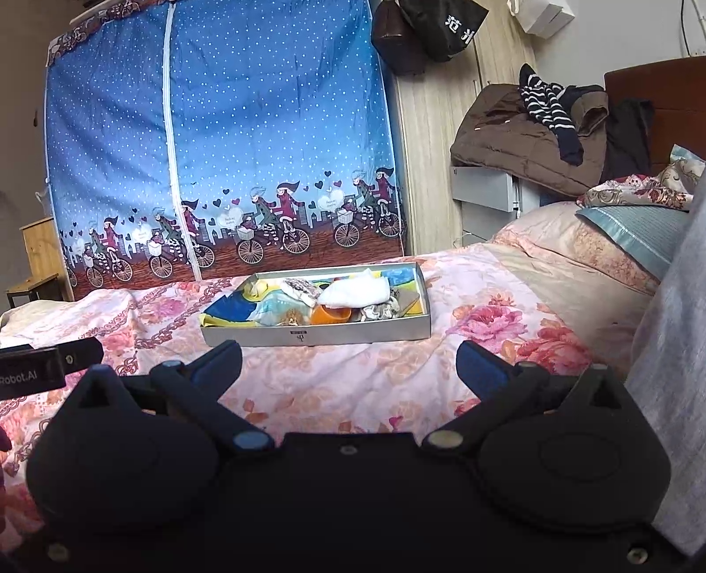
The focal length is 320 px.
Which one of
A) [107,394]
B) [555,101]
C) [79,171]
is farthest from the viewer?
[79,171]

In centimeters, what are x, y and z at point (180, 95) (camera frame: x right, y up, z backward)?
(-63.3, 67.5, -100.4)

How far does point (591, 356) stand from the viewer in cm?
34.7

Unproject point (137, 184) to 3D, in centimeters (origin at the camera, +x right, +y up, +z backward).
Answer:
(-81.6, 36.0, -107.5)

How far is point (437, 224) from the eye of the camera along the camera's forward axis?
4.294 feet

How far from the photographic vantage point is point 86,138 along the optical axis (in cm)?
98.1

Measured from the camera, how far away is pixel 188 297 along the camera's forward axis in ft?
2.44

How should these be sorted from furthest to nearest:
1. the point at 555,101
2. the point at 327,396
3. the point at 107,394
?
the point at 555,101 > the point at 327,396 > the point at 107,394

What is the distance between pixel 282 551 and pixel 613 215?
80.1 cm

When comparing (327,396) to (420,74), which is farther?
(420,74)

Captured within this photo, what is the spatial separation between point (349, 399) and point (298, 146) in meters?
1.01

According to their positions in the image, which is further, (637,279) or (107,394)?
(637,279)

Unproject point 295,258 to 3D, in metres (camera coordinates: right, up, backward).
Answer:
(-0.208, 0.072, -1.258)

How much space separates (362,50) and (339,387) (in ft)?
3.98

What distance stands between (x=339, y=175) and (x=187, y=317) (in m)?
0.79

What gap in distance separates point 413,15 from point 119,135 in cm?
115.0

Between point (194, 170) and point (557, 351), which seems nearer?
point (557, 351)

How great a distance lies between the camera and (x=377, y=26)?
889mm

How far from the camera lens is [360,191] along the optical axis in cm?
123.9

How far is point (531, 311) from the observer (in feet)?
1.61

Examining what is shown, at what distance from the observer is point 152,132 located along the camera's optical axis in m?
1.03

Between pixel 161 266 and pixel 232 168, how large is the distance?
1.544ft

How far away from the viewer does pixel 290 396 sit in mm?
382
